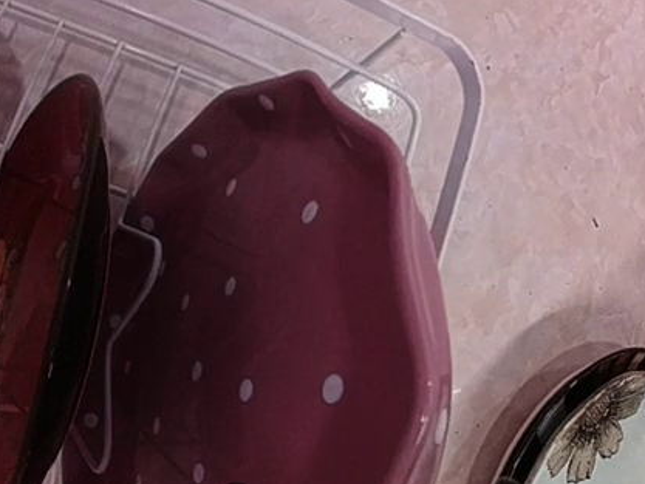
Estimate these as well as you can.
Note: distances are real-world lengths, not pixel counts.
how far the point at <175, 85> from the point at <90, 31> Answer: About 5.2 cm
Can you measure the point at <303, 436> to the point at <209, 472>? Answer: About 4.8 cm
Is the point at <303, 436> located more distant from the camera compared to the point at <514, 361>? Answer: No
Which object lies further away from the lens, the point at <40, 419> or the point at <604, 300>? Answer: The point at <604, 300>
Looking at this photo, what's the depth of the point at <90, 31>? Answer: About 23.7 cm
